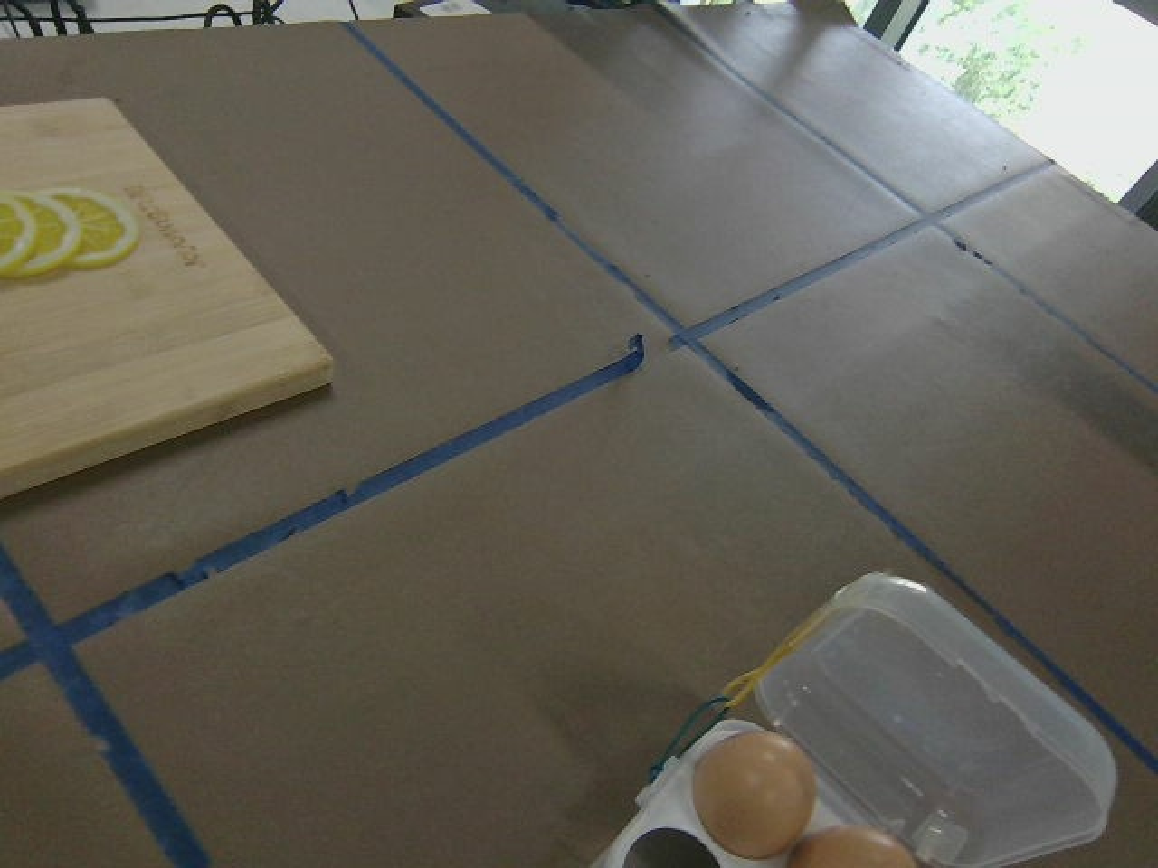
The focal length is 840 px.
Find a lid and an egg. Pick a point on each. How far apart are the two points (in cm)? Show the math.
Lid: at (950, 695), depth ≈ 28.3 cm
Egg: at (753, 785), depth ≈ 29.7 cm
Offset across the image ≈ 7.3 cm
Depth offset = 29.7 - 28.3 = 1.4 cm
Total distance = sqrt(offset across the image^2 + depth offset^2) = sqrt(7.3^2 + 1.4^2) = 7.4 cm
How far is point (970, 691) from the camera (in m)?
0.28
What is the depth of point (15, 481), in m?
0.33
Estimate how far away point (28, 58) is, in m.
0.52
